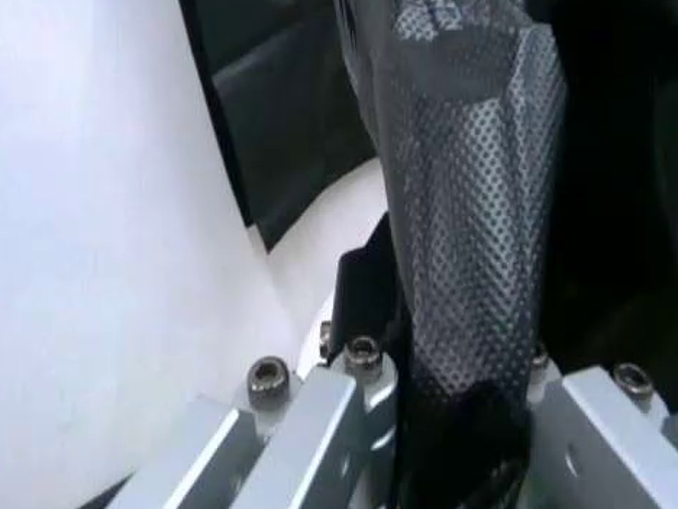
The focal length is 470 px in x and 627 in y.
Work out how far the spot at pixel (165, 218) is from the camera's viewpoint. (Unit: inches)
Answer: 15.4
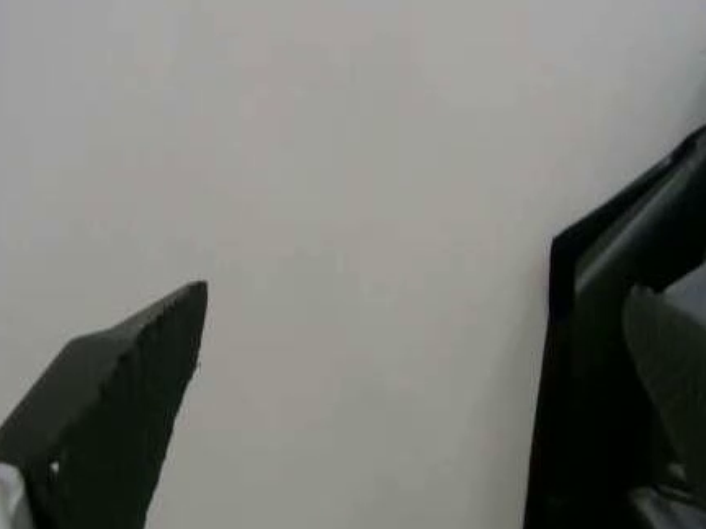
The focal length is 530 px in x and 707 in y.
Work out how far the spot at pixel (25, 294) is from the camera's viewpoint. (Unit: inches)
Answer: 17.6
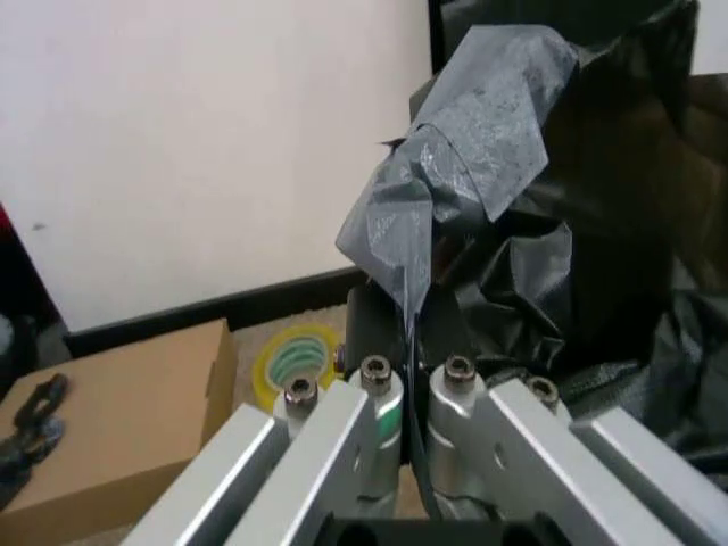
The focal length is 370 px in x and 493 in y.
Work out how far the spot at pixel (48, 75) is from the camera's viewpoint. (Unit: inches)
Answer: 17.8
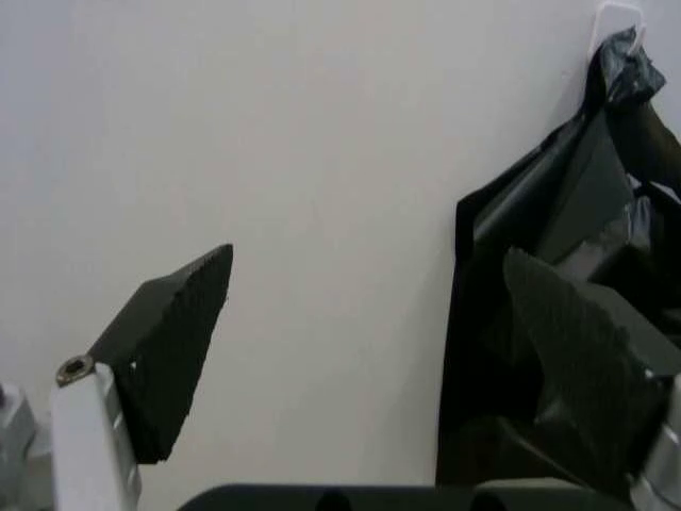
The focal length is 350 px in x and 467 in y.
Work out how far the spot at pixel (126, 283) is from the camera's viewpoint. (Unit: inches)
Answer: 16.2
